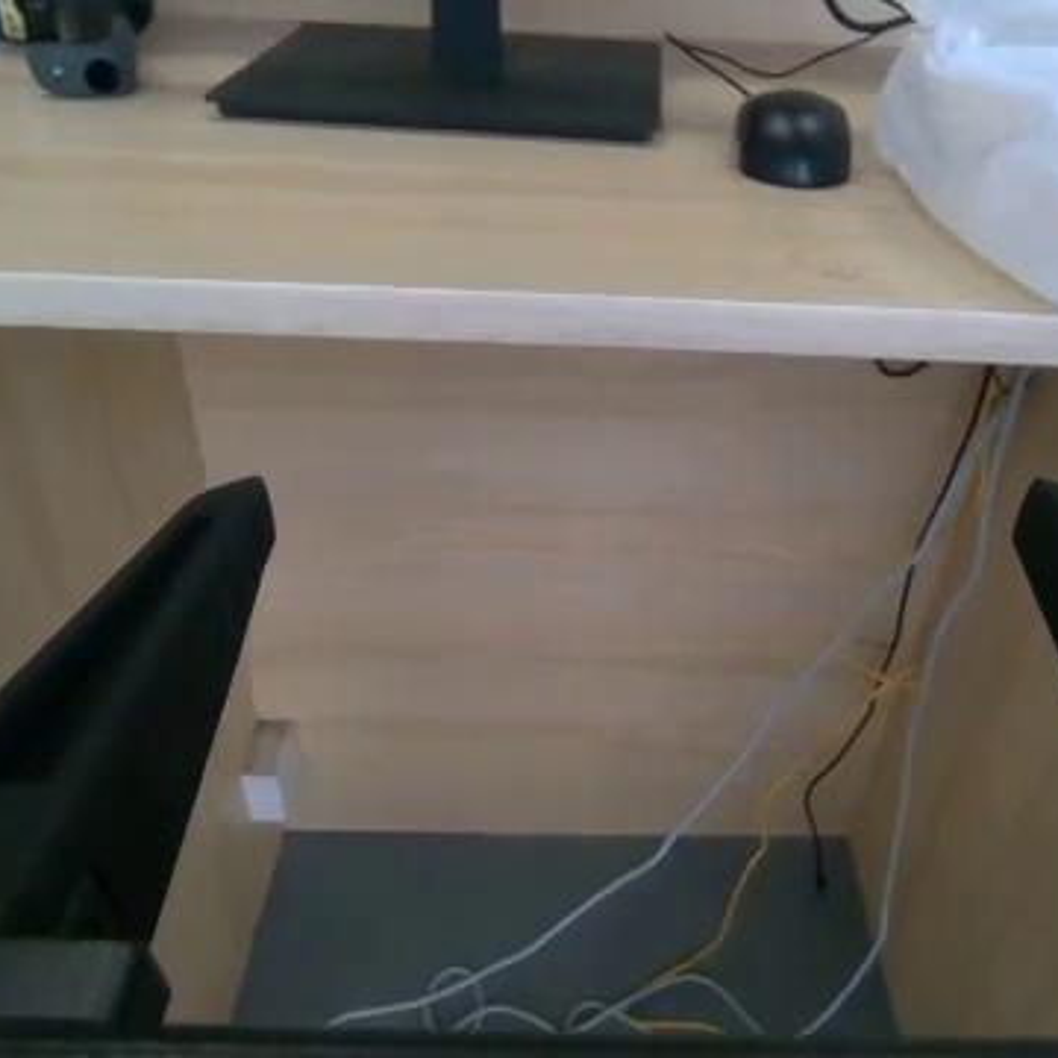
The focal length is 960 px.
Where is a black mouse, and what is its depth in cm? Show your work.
Location: (794, 121)
Endpoints: (739, 138), (850, 138)
Apparent span = 850 - 739 = 111 px
True span: about 4.9 cm
Distance = focal length * true span / apparent span = 960 * 4.9 / 111 = 42.4 cm
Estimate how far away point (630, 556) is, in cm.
93.7
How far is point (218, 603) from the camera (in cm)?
11.1
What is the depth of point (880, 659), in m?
1.000
